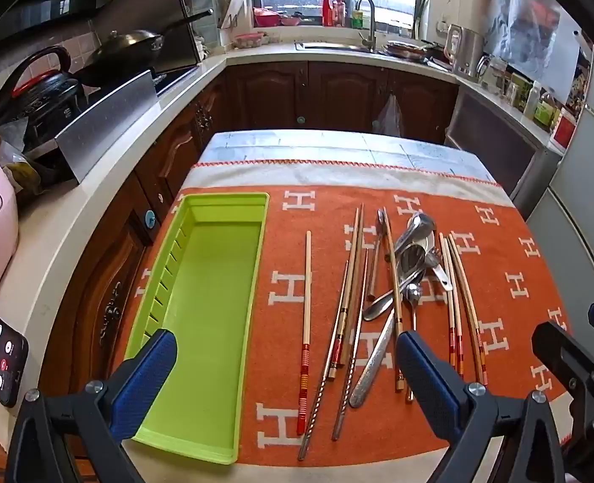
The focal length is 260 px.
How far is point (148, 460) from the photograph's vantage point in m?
0.151

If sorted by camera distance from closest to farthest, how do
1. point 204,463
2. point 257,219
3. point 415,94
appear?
point 204,463
point 257,219
point 415,94

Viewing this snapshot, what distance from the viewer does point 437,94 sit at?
970 millimetres

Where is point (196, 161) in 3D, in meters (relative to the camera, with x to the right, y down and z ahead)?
(-0.292, -0.240, 0.700)

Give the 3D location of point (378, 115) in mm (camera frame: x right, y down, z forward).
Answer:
(393, -601, 1097)

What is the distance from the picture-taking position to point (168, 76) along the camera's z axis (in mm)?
692

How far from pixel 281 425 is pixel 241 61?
118.5cm

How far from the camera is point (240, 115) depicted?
1.096 metres

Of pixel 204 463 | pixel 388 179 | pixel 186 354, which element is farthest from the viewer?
pixel 388 179

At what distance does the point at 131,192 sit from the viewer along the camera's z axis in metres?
0.389

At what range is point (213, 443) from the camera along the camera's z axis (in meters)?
0.175

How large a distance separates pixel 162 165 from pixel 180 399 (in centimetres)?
48.2

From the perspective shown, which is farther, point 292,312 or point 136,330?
point 292,312

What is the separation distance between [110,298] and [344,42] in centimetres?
165.6

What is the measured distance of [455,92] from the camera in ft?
3.087

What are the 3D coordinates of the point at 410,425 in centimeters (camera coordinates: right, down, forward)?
(11.3, 17.3, 18.6)

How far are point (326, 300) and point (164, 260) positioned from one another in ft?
0.619

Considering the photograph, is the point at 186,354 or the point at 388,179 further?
the point at 388,179

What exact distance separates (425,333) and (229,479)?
249mm

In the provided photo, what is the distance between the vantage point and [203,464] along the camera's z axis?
15.9 cm

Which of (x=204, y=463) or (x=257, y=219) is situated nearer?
(x=204, y=463)

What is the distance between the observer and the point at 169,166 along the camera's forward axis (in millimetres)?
539

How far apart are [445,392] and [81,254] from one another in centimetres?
36.5
